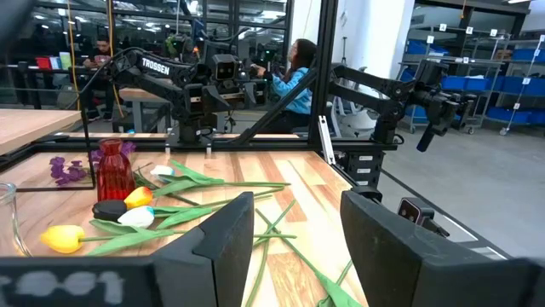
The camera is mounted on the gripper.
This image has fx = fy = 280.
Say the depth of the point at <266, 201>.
about 0.52m
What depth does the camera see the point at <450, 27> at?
about 4.52m
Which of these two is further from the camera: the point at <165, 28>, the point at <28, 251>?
the point at <165, 28>
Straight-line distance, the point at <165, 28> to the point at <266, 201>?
about 4.31m
